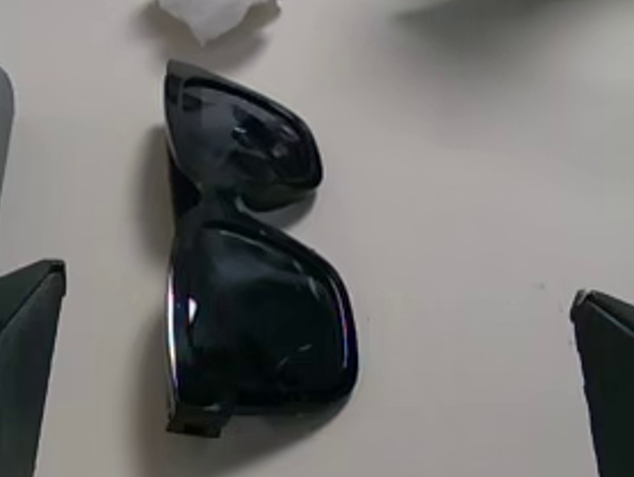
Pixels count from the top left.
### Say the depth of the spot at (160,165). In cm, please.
30.7 centimeters.

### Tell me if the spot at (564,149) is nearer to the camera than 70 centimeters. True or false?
True.

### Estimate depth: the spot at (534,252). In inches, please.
11.1 inches.

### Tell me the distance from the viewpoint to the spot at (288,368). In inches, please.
9.1 inches.

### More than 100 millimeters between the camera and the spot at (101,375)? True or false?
True.

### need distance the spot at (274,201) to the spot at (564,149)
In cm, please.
10.5 centimeters.

